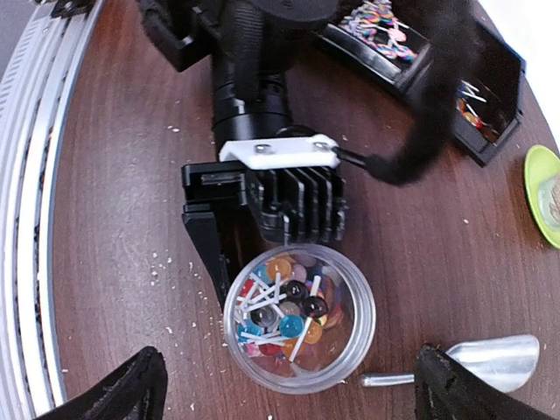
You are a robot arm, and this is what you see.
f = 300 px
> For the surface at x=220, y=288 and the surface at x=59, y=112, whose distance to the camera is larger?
surface at x=59, y=112
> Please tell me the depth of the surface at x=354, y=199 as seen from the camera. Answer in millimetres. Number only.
265
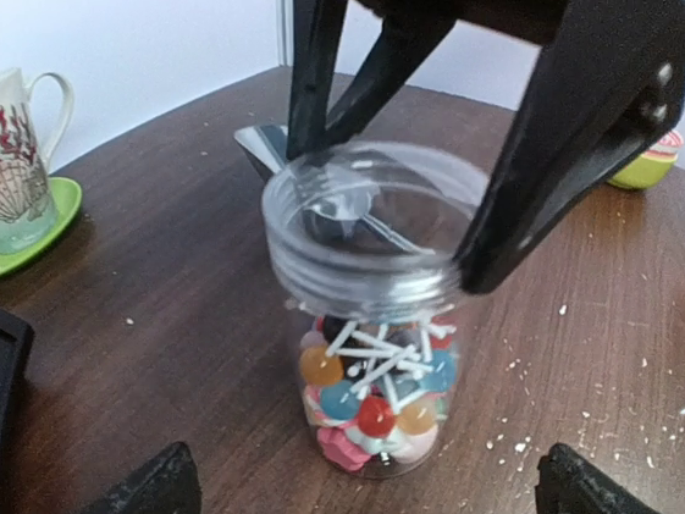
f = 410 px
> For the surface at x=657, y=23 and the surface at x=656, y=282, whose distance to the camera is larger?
surface at x=656, y=282
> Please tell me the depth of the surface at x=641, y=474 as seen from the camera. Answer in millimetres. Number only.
147
